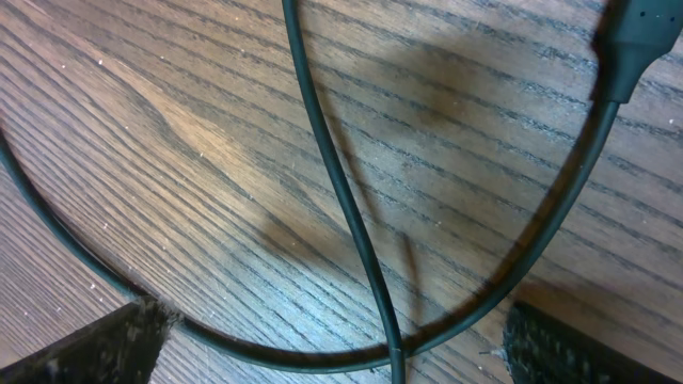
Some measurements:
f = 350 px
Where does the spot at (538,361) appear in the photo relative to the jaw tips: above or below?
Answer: below
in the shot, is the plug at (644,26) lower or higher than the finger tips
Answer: higher
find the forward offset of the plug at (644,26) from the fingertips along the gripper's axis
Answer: about 1.0 centimetres
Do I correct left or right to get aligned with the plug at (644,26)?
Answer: right
